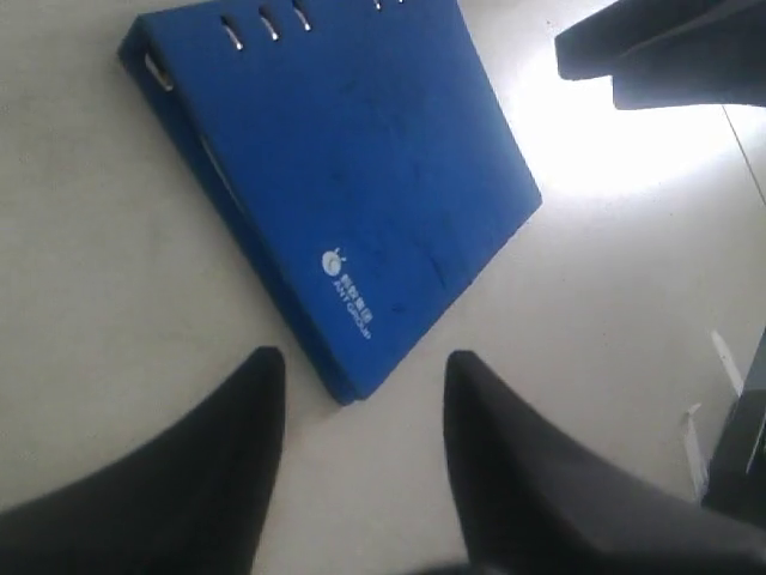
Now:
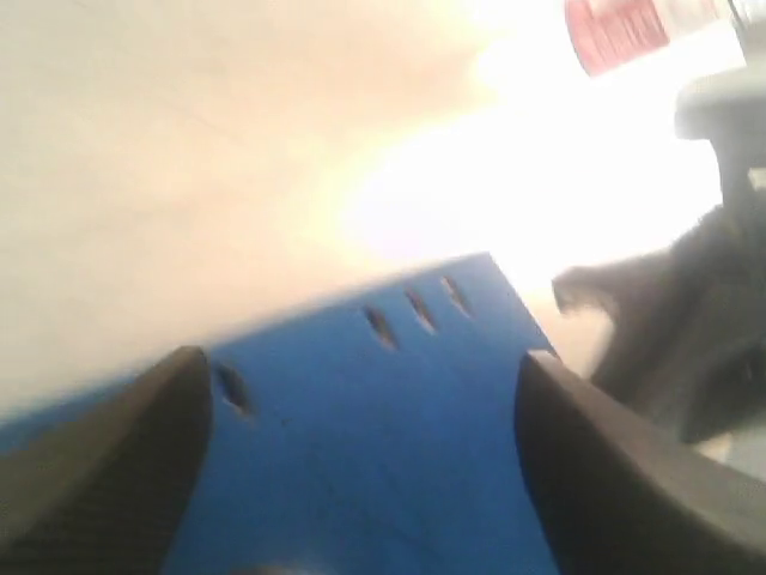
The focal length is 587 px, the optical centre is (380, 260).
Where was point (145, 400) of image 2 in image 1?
on the gripper
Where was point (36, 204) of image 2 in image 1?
out of view
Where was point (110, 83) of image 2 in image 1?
out of view
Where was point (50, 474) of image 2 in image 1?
on the gripper
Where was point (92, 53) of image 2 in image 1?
out of view
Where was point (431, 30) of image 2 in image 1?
out of view
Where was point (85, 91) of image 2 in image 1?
out of view
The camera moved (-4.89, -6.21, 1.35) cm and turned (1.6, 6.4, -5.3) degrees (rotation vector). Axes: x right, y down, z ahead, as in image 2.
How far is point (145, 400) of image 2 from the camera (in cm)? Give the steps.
Match in image 1: it moves with the camera, so can't triangulate
Depth by eye ~ 9.6 cm
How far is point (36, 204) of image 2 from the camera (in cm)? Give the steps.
Match in image 1: out of view, so can't triangulate
Depth by eye ~ 14.9 cm
